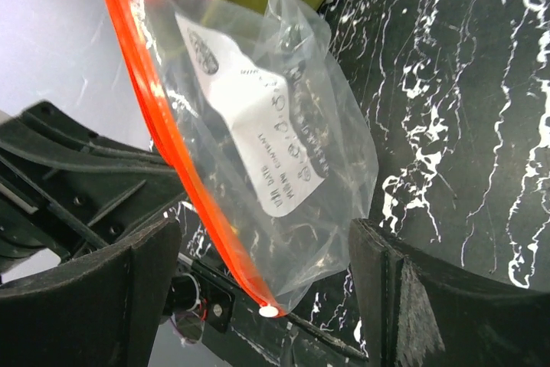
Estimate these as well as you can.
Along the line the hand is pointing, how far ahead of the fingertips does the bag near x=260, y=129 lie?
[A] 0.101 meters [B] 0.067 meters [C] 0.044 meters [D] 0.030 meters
B
